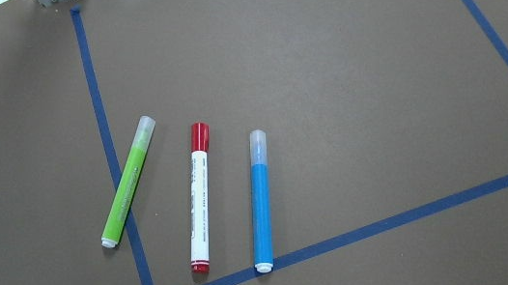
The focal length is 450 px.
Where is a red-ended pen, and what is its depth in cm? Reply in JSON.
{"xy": [198, 197], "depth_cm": 40.3}
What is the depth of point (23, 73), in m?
0.496
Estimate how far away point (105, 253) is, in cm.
40.8
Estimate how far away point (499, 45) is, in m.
0.439
